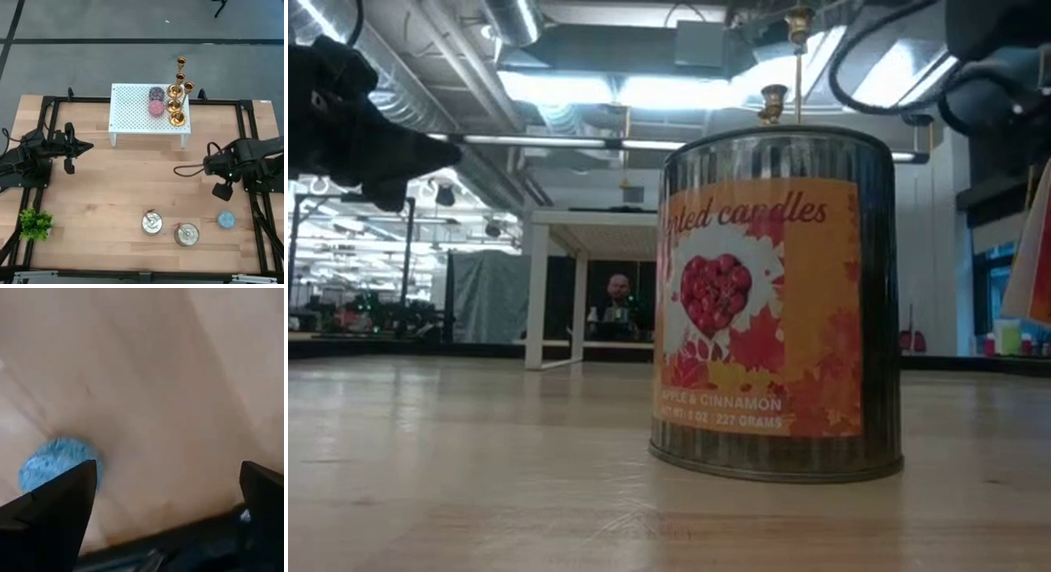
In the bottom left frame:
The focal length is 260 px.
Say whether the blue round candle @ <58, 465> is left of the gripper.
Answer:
Yes.
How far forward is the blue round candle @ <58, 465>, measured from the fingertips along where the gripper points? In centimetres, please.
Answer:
6.8 centimeters.
